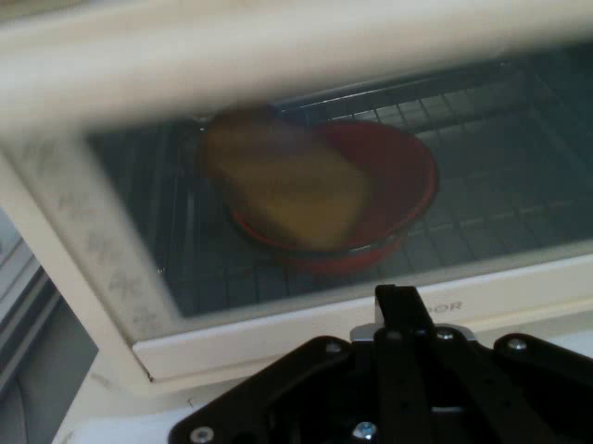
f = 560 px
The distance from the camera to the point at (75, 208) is 280 millimetres.
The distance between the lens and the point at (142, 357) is 362 millimetres.
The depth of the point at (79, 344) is 503 millimetres.
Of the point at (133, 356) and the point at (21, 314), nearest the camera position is the point at (133, 356).
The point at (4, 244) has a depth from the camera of 610 millimetres.
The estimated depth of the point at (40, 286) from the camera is 589 millimetres.
